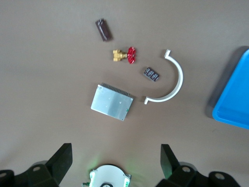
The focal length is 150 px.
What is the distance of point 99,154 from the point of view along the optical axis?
674mm

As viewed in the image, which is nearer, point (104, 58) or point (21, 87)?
point (104, 58)

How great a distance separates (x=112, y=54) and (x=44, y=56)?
24.5cm

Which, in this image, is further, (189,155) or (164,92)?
(189,155)

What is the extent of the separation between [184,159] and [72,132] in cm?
49.6

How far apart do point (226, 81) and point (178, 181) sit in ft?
1.755

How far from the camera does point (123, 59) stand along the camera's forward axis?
0.513 metres

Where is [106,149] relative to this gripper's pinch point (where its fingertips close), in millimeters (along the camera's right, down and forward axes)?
(-73, 178, 497)

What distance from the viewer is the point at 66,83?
0.563 meters

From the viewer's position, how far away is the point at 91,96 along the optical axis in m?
0.574

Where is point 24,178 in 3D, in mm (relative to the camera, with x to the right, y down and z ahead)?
(-67, 56, 100)

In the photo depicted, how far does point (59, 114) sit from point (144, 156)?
402mm

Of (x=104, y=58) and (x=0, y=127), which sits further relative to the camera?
(x=0, y=127)

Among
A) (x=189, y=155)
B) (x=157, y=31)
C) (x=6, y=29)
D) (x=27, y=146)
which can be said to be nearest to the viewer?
(x=157, y=31)

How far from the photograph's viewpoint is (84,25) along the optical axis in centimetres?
48.5

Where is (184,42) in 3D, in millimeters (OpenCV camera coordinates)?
(188, -170, 478)

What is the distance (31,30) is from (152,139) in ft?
1.963

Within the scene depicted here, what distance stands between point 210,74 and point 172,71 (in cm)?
12.8

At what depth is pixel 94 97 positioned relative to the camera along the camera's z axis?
533 millimetres

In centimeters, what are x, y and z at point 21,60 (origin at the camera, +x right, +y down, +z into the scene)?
(-37.8, -12.5, 54.2)

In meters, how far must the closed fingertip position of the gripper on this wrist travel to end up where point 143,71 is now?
0.394

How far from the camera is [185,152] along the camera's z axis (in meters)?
0.634

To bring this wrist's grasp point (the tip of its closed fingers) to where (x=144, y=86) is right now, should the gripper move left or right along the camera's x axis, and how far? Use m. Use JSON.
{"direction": "right", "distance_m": 0.079}

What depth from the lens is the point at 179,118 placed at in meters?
0.577

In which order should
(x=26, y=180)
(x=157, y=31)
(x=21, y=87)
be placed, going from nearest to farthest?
(x=26, y=180) → (x=157, y=31) → (x=21, y=87)

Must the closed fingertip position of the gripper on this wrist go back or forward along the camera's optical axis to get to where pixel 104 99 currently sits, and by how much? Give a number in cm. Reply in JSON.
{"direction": "forward", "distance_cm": 36.8}

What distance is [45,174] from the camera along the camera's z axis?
9.8cm
